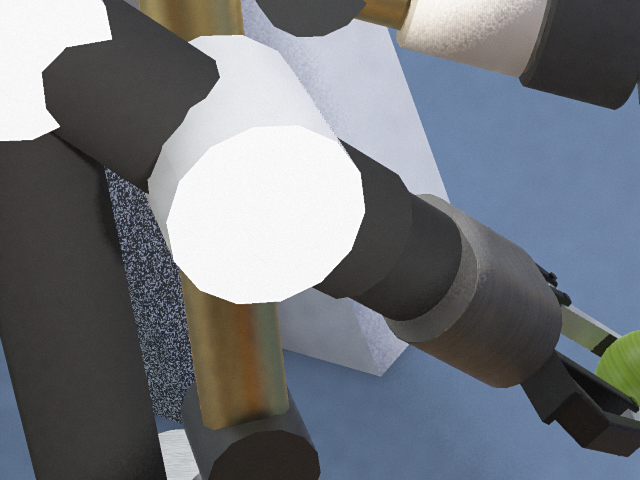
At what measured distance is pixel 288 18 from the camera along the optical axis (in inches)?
42.31

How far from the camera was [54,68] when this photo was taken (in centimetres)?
67.6

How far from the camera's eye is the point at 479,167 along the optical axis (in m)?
2.949

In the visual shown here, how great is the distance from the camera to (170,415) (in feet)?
8.809

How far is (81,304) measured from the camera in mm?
747

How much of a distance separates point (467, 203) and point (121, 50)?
222.6 centimetres

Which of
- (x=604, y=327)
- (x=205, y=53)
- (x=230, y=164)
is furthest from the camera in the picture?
(x=604, y=327)

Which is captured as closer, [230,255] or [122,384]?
[230,255]

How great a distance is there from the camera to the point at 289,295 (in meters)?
0.693

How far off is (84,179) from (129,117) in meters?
0.057

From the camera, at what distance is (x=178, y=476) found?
1267mm

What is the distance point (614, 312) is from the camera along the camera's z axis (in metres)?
2.566

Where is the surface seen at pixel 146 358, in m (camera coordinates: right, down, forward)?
(-0.246, 0.168, 2.610)

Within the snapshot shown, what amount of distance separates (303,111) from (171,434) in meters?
0.663

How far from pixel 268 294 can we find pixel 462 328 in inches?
4.13

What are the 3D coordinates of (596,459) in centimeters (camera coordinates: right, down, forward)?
(35.4, 28.1, 235.5)

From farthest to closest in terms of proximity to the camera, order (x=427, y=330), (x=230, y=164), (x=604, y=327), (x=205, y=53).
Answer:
(x=604, y=327) → (x=427, y=330) → (x=205, y=53) → (x=230, y=164)

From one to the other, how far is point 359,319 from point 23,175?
6.105ft

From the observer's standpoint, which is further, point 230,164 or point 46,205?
point 46,205

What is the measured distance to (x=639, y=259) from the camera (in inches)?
103.90

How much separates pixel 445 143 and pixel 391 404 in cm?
61.7

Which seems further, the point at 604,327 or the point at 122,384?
the point at 604,327

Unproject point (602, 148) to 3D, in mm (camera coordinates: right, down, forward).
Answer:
(442, -143, 2880)
